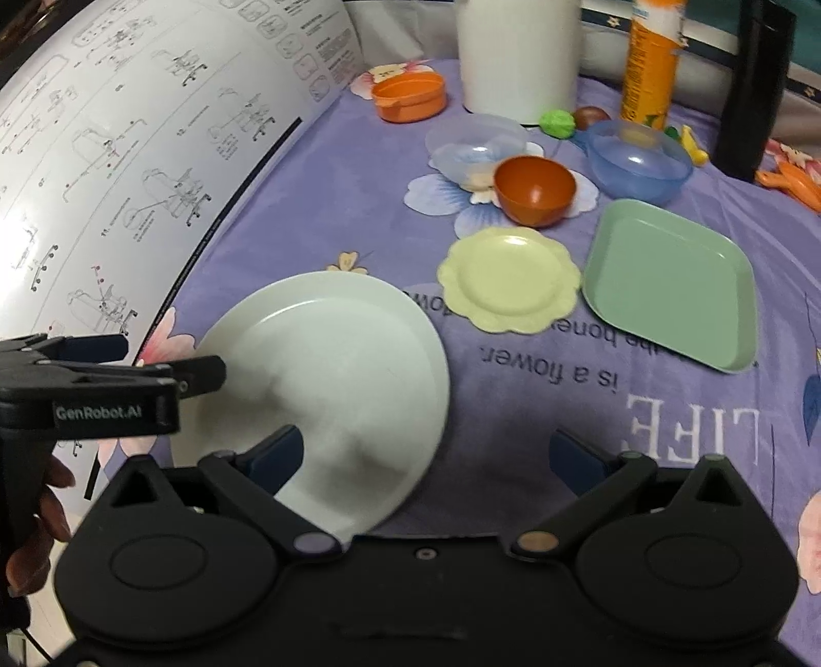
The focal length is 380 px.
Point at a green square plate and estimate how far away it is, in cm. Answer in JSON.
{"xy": [668, 281], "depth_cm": 23.9}
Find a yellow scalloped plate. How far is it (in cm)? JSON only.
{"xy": [517, 278], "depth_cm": 25.3}
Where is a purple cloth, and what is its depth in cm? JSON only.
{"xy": [580, 376], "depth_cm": 21.4}
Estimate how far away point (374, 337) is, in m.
0.233
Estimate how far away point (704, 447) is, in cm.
17.5
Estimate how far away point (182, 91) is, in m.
0.297
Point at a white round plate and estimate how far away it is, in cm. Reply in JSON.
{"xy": [334, 355], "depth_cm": 23.3}
